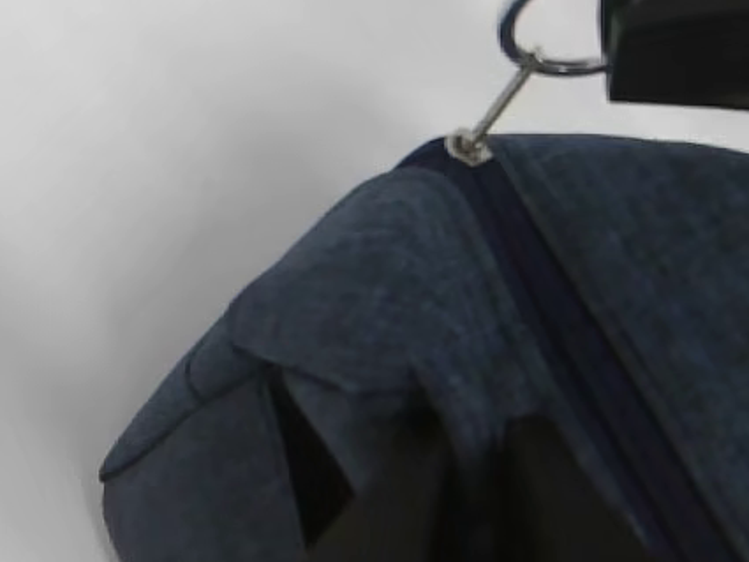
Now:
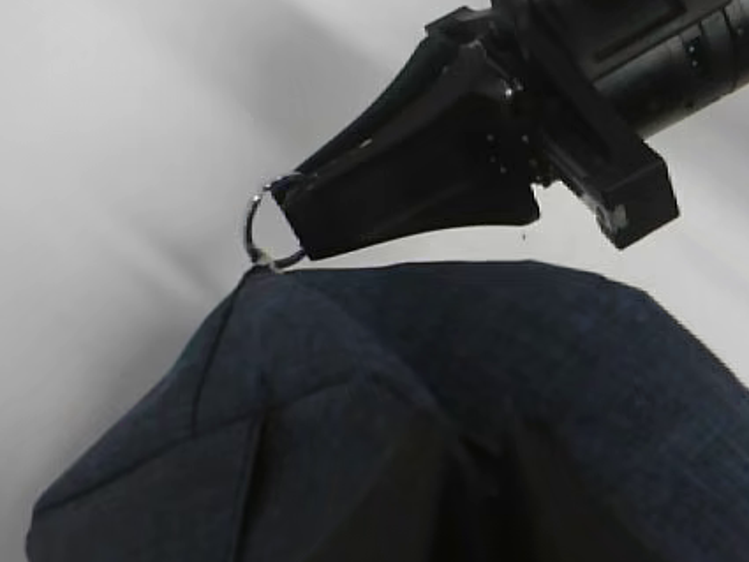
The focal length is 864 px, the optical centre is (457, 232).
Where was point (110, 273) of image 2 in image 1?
[269, 114]
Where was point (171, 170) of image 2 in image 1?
[351, 16]
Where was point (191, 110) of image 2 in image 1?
out of view
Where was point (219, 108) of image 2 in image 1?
out of view
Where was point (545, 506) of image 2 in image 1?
on the gripper
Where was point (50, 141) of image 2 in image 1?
out of view
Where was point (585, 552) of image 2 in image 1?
on the gripper
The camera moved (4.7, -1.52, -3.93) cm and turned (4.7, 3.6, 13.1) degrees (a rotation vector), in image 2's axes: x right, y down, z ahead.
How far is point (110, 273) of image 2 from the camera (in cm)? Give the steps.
Same point in image 1: (269, 114)
Lens distortion: small
Without the rotation = (269, 114) rotated by (-4.7, -3.6, -13.1) degrees = (199, 236)
Parallax in x = 199 - 110 = 89 px
Pixels from centre = 199 - 457 = -258 px
Depth = (focal length * move right - pixels from centre * move ahead) / parallax = (864 * 4.7 - (-258) * (-3.93)) / 89 = (4060.8 - 1013.94) / 89 = 3046.86 / 89 = 34.2 cm
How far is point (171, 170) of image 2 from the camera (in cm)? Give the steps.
Same point in image 1: (351, 16)
Lens distortion: small
Without the rotation = (351, 16) rotated by (-4.7, -3.6, -13.1) degrees = (260, 123)
Parallax in x = 260 - 171 = 89 px
Pixels from centre = 260 - 457 = -197 px
Depth = (focal length * move right - pixels from centre * move ahead) / parallax = (864 * 4.7 - (-197) * (-3.93)) / 89 = (4060.8 - 774.21) / 89 = 3286.59 / 89 = 36.9 cm
